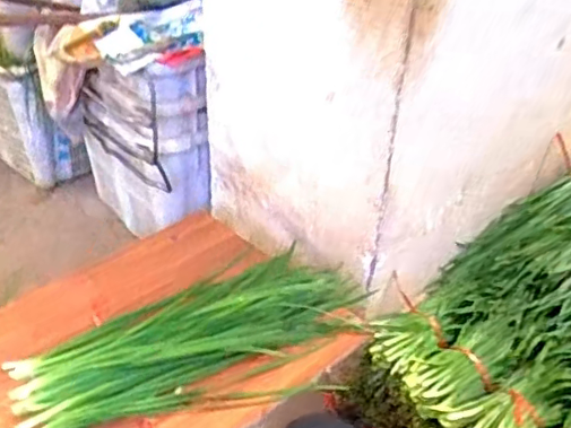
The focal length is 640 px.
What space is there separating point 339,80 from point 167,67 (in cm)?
35.7

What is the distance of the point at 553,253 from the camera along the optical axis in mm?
1175

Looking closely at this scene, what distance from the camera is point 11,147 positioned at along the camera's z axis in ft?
5.19

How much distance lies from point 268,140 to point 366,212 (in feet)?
0.62

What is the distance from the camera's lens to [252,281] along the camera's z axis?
2.908 feet

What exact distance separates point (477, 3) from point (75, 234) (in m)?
1.03

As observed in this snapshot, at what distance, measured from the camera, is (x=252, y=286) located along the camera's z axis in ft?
2.86

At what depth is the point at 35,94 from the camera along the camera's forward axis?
1405 millimetres

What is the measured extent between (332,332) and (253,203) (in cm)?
32.5

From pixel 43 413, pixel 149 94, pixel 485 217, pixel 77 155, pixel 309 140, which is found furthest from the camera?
pixel 77 155

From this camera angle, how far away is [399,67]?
2.689 ft

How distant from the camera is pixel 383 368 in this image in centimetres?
102.1

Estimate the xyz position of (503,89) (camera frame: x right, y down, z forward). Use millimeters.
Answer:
(352, -202, 1148)

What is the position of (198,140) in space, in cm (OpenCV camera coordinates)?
(-16.4, -13.6, 118.6)

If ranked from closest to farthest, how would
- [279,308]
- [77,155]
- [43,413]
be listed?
[43,413] → [279,308] → [77,155]

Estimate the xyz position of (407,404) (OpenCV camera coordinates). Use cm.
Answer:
(17.8, 28.6, 97.5)

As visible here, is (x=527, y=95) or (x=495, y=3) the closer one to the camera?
(x=495, y=3)

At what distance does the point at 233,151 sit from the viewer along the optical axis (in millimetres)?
1107

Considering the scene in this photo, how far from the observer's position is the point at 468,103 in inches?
43.70

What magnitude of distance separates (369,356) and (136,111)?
584mm

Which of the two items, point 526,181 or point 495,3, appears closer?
point 495,3

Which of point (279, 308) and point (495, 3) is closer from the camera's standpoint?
point (279, 308)

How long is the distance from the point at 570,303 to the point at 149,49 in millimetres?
799
